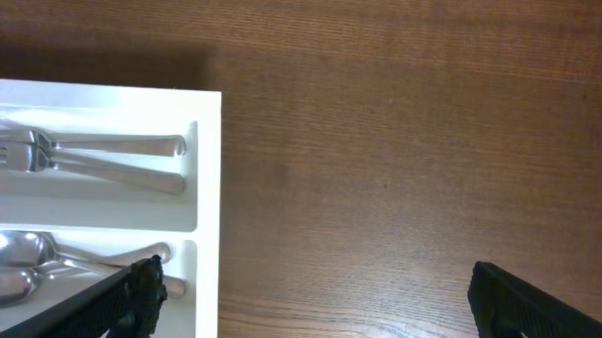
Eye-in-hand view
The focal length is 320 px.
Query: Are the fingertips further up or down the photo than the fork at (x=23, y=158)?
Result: In the photo, the fingertips appear further down.
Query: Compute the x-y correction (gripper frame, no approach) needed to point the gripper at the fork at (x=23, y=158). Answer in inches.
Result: Move the gripper 10.7 in left and 2.0 in down.
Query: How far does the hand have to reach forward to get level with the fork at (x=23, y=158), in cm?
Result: 19.6 cm ahead.
